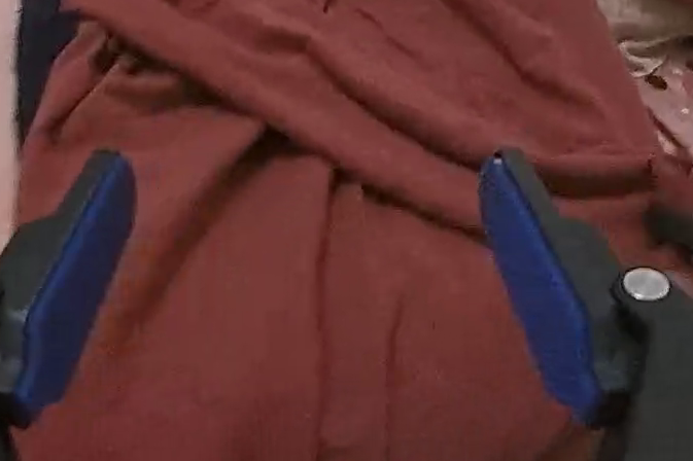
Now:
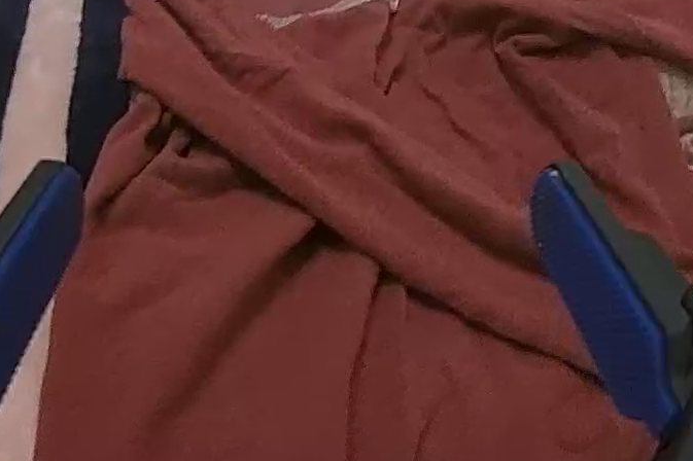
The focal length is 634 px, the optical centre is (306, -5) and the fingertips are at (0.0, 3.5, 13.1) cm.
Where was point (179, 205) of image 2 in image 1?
[130, 121]
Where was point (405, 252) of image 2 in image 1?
[356, 154]
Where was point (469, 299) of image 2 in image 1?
[423, 195]
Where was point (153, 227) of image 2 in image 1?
[106, 143]
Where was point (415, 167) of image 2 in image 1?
[358, 76]
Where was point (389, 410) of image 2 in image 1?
[358, 303]
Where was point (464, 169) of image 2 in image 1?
[406, 76]
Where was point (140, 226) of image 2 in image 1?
[92, 142]
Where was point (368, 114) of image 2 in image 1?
[306, 28]
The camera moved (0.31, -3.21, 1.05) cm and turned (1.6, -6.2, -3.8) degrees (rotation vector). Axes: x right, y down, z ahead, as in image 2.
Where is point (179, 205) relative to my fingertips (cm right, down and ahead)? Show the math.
Match in image 1: (130, 121)
Lens distortion: too large to triangulate
Depth by eye ≈ 25.7 cm
Right of the camera ≈ -5.4 cm
Down from the camera ≈ 9.0 cm
From the fingertips = (right, down, depth) - fingertips = (-5.4, 9.0, 25.7) - (0.0, 3.5, 13.1) = (-5.4, 5.5, 12.6) cm
Between the fingers? no
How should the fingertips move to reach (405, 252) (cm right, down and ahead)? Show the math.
Match in image 1: (356, 154)
Lens distortion: too large to triangulate
Depth by eye ≈ 24.9 cm
Right of the camera ≈ 4.2 cm
Down from the camera ≈ 10.8 cm
From the fingertips = (right, down, depth) - fingertips = (4.2, 10.8, 24.9) - (0.0, 3.5, 13.1) = (4.2, 7.3, 11.8) cm
Between the fingers? no
